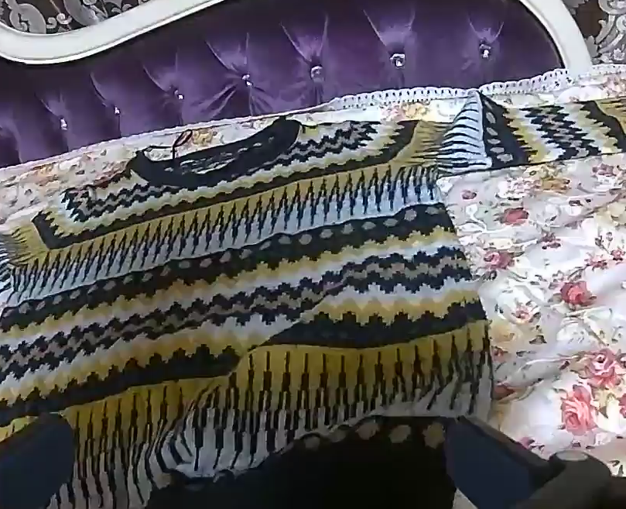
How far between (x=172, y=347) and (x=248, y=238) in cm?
12.7

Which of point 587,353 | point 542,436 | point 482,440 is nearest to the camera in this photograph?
point 482,440

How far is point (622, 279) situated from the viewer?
0.334m

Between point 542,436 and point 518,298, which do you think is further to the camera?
point 518,298

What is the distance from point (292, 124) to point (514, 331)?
35.9 cm

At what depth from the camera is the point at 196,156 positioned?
0.614 m

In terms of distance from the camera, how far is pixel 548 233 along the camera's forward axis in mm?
387

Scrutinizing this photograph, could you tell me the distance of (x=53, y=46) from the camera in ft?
2.323

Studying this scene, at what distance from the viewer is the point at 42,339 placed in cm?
40.4

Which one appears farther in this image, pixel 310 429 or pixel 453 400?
pixel 310 429

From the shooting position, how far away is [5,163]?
0.761 metres

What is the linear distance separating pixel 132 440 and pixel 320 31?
472 mm

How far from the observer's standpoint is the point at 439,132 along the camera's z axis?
20.93 inches

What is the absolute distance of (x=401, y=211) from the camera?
43.2cm

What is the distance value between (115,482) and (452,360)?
0.661ft

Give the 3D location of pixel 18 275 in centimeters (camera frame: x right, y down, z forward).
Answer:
(-26.7, 1.6, 47.8)

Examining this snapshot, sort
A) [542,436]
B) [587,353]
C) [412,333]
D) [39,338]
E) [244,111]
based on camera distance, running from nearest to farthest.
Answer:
1. [542,436]
2. [587,353]
3. [412,333]
4. [39,338]
5. [244,111]

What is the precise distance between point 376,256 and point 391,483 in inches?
7.46

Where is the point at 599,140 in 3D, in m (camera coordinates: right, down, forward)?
(0.255, -0.103, 0.462)

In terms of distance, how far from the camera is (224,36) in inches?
24.80

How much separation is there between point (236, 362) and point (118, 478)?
0.101 meters

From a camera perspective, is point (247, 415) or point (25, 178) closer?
point (247, 415)

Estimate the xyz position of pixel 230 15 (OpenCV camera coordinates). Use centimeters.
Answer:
(-9.0, -27.9, 62.6)
